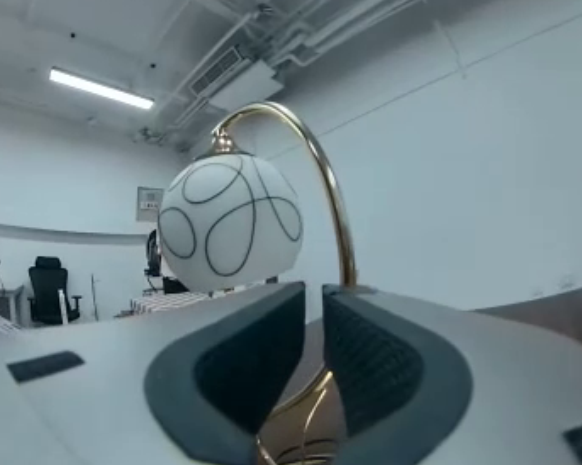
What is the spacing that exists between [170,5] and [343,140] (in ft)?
7.430

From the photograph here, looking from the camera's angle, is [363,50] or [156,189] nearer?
[363,50]

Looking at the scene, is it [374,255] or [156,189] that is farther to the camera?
[156,189]

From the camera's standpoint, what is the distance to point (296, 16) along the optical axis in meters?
1.878

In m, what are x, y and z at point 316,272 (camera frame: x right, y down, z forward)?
(0.250, 0.404, 2.620)

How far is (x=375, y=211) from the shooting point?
2.140 m

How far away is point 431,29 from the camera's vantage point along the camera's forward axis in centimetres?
154.8

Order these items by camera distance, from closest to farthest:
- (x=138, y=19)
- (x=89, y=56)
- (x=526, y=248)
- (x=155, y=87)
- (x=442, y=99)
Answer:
(x=526, y=248) < (x=442, y=99) < (x=138, y=19) < (x=89, y=56) < (x=155, y=87)

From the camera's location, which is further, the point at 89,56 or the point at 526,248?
the point at 89,56

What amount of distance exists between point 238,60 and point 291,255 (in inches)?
100.35

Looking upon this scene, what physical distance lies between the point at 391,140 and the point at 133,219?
3.681 m

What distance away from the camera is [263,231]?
19.2cm

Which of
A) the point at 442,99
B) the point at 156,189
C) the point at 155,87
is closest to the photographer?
the point at 442,99

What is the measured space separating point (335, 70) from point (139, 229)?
352.7 cm

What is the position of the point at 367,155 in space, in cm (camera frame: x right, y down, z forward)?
(68.5, -67.1, 214.0)

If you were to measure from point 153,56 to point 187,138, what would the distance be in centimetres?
168.4

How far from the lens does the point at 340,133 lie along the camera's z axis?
2307mm

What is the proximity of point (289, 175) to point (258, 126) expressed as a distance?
90.8 cm

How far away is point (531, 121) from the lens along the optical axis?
1.219 metres

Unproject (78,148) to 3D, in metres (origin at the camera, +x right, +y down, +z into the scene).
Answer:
(-3.068, -0.990, 2.990)

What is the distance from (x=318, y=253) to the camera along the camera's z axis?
2.587m

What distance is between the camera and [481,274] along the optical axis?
1.618 meters

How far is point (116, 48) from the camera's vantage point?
2.144 metres
